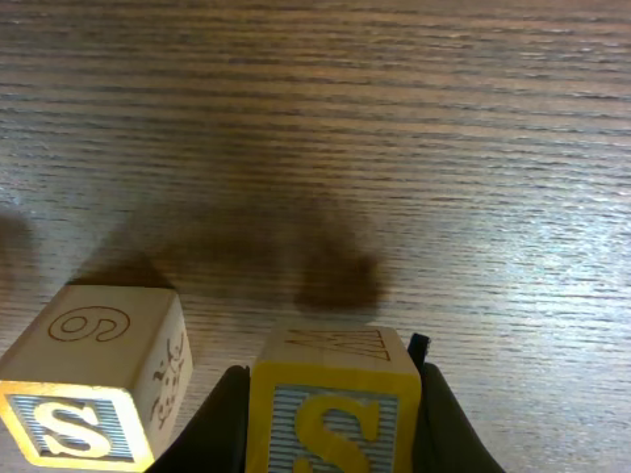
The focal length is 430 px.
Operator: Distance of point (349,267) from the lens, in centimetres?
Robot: Maybe 10.1 centimetres.
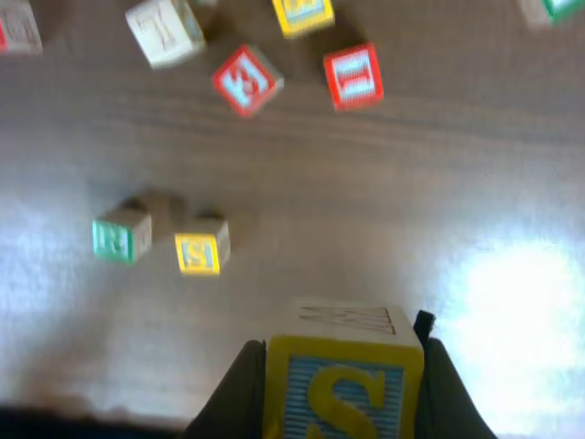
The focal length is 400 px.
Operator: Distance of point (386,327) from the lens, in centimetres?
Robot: Maybe 8.0 centimetres.
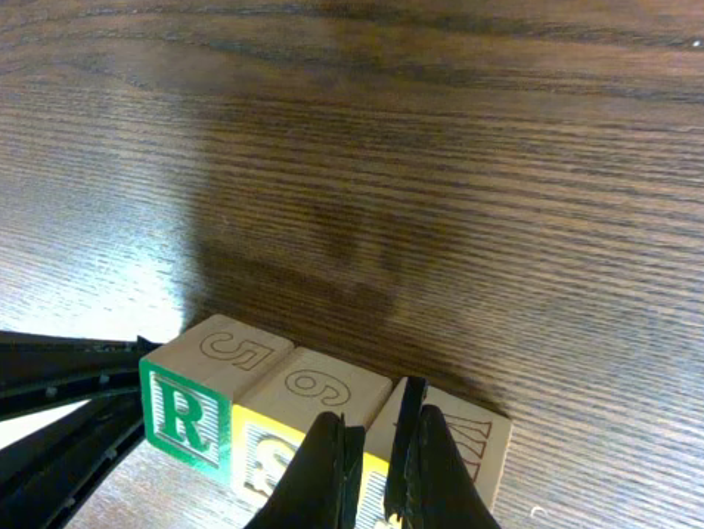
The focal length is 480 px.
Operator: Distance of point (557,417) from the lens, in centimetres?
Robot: Maybe 11.4 centimetres.
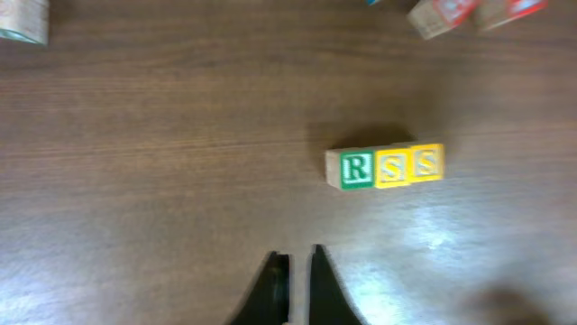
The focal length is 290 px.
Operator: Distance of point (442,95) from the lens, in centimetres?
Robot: Maybe 27.0 centimetres.
